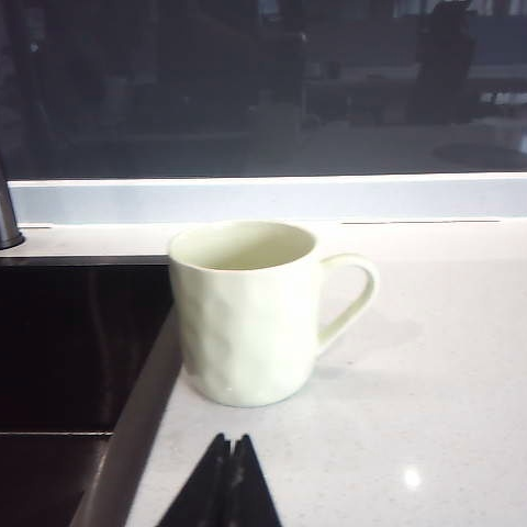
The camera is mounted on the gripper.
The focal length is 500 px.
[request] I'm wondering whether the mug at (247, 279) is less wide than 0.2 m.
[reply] Yes
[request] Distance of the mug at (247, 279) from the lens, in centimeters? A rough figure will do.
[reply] 25 cm
